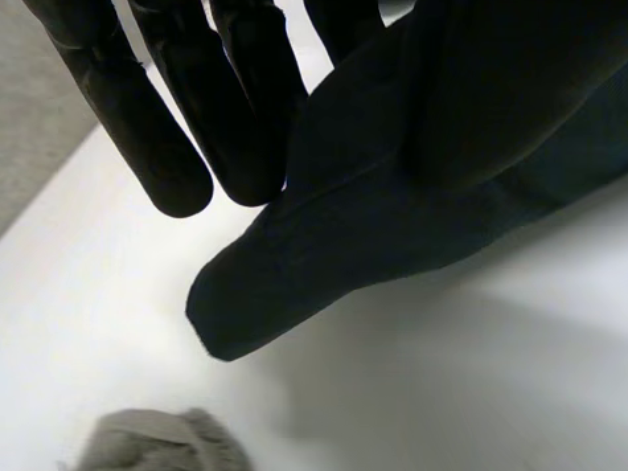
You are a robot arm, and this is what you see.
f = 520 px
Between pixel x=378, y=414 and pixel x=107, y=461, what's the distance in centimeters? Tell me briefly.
Around 9.2 cm, point to point.
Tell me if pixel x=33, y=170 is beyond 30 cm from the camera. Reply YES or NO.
YES.
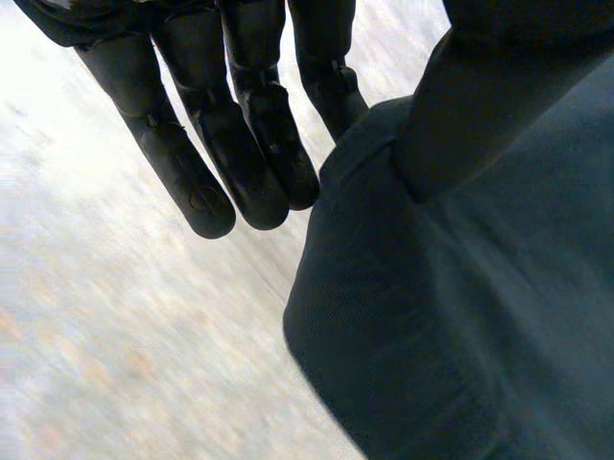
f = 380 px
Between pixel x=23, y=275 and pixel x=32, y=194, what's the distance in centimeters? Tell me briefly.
Around 12.9 cm, point to point.
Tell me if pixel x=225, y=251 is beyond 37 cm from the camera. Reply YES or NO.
YES.
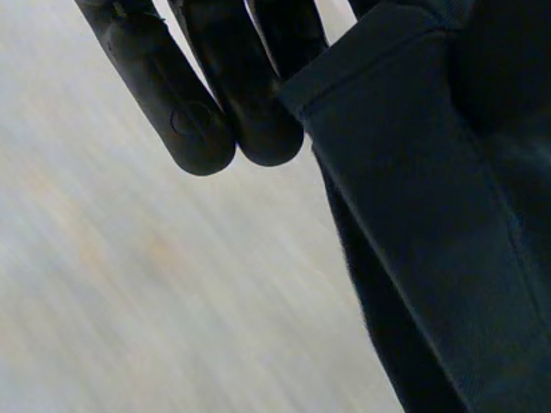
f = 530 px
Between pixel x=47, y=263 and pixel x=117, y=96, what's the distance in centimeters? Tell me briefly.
Around 17.3 cm, point to point.
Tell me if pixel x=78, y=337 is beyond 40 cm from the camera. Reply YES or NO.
YES.
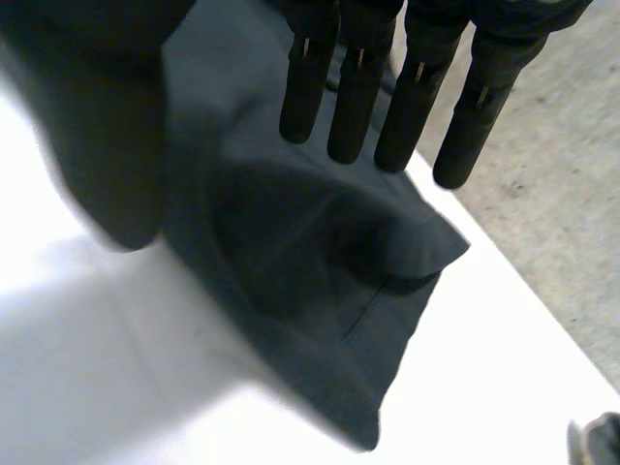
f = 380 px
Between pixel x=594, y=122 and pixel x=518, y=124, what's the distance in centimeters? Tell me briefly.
Around 8.5 cm, point to point.
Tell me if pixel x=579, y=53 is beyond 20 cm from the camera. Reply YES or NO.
YES.
